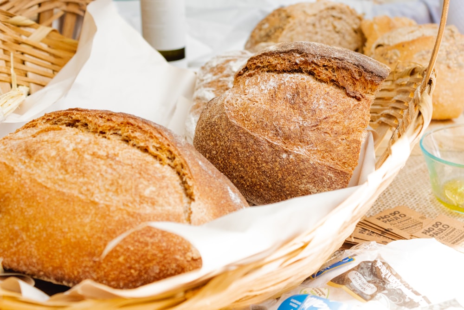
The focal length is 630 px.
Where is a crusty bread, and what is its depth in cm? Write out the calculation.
Pixel: (291, 120)
Endpoints: (218, 168), (381, 64)
Apparent size = sqrt((381 - 218)**2 + (168 - 64)**2) = 193 px
Actual size ~ 19.0 cm
Depth = focal length * actual size / apparent size = 630 * 19.0 / 193 = 62.0 cm
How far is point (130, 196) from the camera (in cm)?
51.2
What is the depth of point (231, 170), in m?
0.628
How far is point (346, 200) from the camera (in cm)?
49.5
